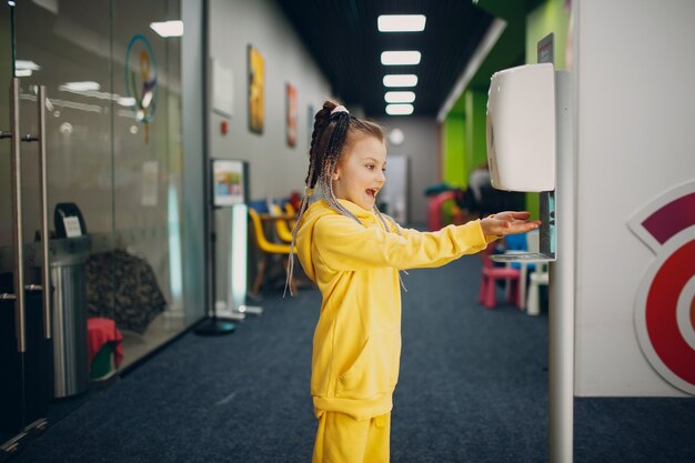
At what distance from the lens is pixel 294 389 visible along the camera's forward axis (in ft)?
9.73

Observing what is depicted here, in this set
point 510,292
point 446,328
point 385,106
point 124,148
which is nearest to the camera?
point 124,148

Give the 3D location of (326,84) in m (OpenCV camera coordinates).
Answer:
(-0.37, -2.66, 10.96)

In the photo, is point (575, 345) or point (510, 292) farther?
point (510, 292)

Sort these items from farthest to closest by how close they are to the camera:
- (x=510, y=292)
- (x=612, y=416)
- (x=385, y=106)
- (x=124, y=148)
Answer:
(x=385, y=106), (x=510, y=292), (x=124, y=148), (x=612, y=416)

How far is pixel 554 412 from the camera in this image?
1.43 metres

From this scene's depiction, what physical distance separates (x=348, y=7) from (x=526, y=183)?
364 centimetres

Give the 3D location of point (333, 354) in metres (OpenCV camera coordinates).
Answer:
(-0.03, 0.29, 1.43)

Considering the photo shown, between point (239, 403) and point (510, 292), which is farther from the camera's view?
point (510, 292)

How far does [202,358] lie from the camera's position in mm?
3551

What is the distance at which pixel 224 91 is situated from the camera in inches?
193

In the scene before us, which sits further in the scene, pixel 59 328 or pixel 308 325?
pixel 308 325

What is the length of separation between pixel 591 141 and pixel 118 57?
8.18ft

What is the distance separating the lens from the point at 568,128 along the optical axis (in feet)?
4.54

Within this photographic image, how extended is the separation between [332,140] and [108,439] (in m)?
1.66

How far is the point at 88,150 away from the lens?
3.10 meters

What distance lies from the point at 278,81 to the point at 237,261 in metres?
3.27

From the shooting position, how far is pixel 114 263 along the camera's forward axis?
3.37m

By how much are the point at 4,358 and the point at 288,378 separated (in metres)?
1.34

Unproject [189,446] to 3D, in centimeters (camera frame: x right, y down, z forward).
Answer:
(-60, 82, 230)

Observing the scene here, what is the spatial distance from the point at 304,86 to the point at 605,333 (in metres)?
6.99

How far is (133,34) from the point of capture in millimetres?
3488

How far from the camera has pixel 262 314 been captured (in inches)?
189
